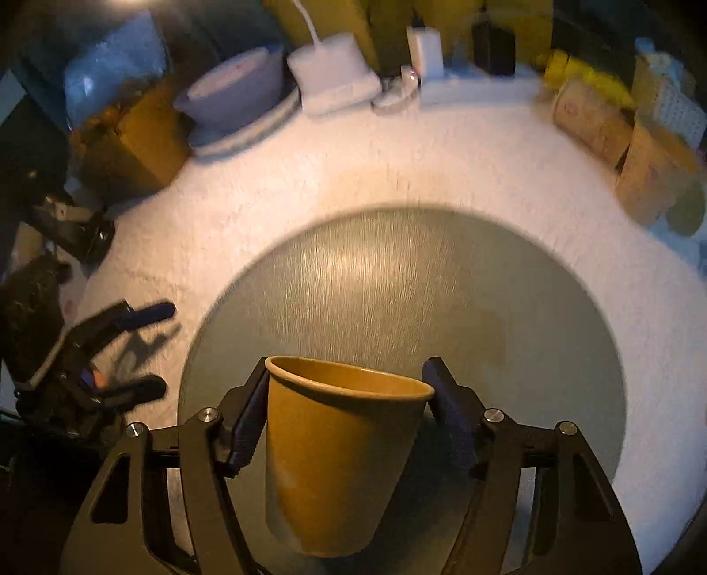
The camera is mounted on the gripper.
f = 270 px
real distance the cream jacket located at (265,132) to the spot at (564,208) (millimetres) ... Not visible.
the spot at (422,337)–the spot at (241,210) distance (millimetres) ... 198
depth diff the spot at (179,344) - the brown paper cup located at (340,451) (millimetres) ... 123
spatial distance the spot at (423,262) to the spot at (375,465) (millimetres) ... 126
